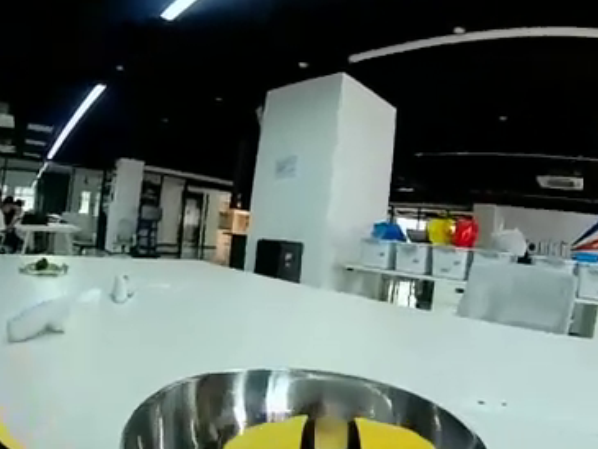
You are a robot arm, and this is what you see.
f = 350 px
### How far into the scene is pixel 66,105, counting from the camera, in feet?
13.6

### Need the closer of pixel 436,364 and pixel 169,200 to the camera.
pixel 436,364

### How far away from the viewer does pixel 181,5 sit, in feet?
7.1

